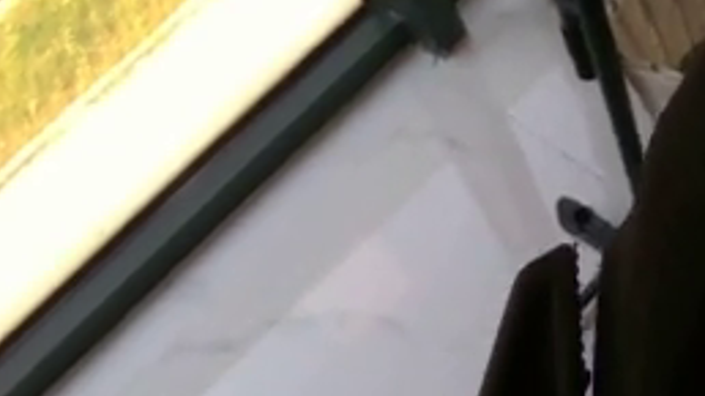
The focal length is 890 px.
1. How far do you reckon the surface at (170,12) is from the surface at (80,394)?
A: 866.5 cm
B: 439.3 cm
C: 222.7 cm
C
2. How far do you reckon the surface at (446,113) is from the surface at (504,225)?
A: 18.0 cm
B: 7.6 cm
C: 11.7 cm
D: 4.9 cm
A
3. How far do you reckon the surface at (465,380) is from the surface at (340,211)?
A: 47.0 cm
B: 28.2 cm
B
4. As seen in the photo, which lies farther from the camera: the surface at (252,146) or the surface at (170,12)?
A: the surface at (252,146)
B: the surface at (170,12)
B
